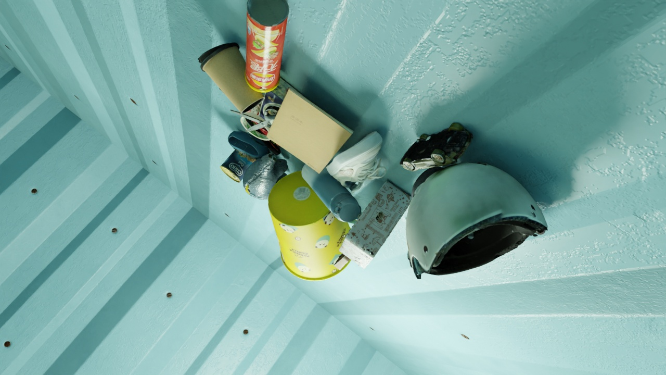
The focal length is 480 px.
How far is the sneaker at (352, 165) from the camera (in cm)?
99.7
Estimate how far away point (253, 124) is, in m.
1.207
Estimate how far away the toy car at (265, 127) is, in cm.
117.2
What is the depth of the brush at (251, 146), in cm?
136.4
